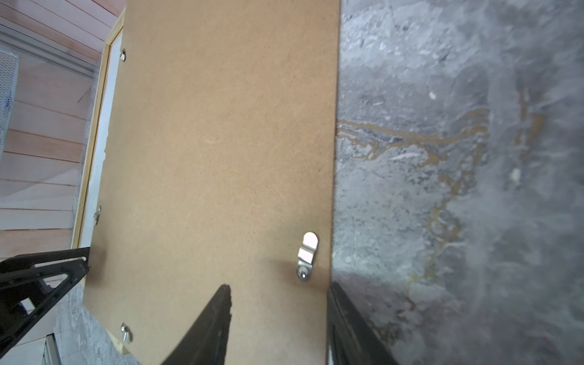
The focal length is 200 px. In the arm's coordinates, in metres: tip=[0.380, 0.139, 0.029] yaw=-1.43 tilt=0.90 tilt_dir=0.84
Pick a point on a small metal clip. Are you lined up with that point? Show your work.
Small metal clip: at (126, 332)
Spot straight below the gripper: (292, 287)
Offset right in the picture ~ -0.180 m
Offset up in the picture ~ -0.067 m
Picture right, in the arm's axes = (cos(yaw), sin(yaw)) = (cos(-1.43), sin(-1.43)) = (0.140, -0.990)
Picture up, in the arm's axes = (-sin(yaw), cos(yaw)) = (0.990, 0.140)
Move = offset right * picture right + offset up * picture up = -0.180 * (0.140, -0.990) + (-0.067) * (0.990, 0.140) = (-0.092, 0.169) m
New position = tip + move = (0.380, 0.139) + (-0.092, 0.169) = (0.288, 0.308) m
Length of the move = sqrt((-0.092)**2 + 0.169**2) = 0.192 m
Lined up (within 0.02 m)? 0.192 >= 0.02, so no
